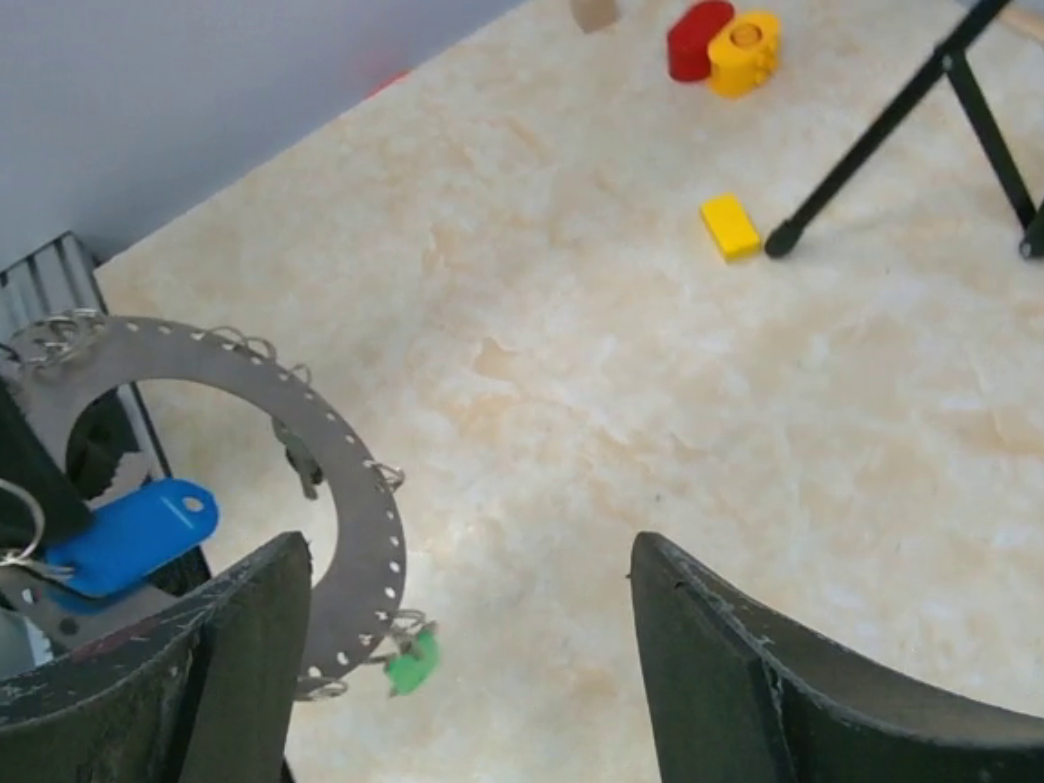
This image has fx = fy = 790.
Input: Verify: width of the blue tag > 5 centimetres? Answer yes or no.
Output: no
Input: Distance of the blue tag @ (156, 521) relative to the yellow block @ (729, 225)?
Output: 45.6 centimetres
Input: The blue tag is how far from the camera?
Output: 20.5 centimetres
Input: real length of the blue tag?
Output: 4.4 centimetres
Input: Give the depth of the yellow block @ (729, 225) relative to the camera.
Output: 54.4 centimetres
